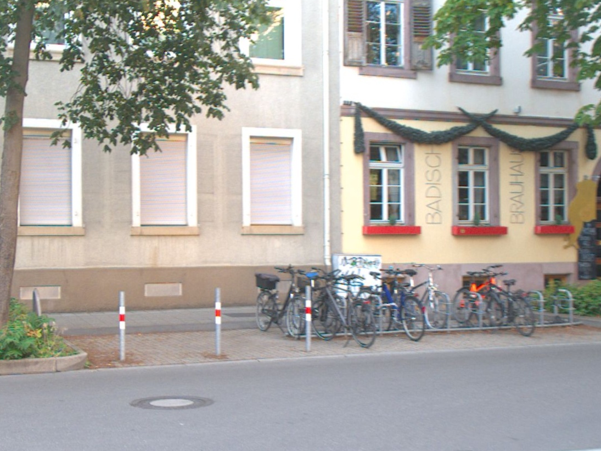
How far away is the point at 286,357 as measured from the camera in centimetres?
1280

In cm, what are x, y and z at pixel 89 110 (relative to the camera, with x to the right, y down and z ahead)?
(-358, -187, 1490)

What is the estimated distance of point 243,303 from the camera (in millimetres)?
19604

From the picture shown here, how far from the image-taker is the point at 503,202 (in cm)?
2265

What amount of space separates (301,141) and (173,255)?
3.91 m

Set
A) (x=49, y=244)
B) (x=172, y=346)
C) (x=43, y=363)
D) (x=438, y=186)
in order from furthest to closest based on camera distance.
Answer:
(x=438, y=186), (x=49, y=244), (x=172, y=346), (x=43, y=363)

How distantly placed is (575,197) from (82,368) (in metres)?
15.7

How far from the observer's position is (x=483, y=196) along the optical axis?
75.8 feet

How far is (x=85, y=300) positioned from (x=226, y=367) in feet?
24.1

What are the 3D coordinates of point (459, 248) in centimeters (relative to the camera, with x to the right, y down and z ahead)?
(388, 54, 2206)

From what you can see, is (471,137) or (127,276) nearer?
(127,276)

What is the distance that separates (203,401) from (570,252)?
54.8 ft

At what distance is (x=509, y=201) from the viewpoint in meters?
22.7

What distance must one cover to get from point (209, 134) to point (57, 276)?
14.5 ft

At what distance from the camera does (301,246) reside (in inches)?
797

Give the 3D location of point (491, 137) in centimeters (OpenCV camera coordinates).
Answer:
(472, -208, 2249)

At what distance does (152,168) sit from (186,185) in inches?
33.4

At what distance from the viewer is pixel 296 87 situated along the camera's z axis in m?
20.3

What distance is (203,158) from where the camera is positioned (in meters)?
19.3

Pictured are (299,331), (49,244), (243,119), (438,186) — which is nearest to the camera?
(299,331)

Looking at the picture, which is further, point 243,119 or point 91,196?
point 243,119

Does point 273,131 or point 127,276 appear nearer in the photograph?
point 127,276

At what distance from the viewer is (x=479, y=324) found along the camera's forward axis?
1679 centimetres
